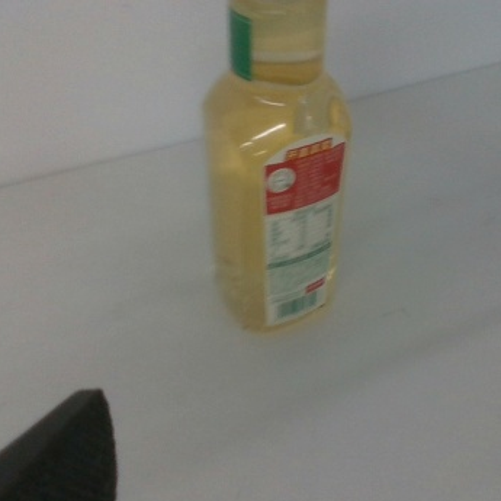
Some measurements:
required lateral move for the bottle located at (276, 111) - left
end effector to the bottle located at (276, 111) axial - 0.186m
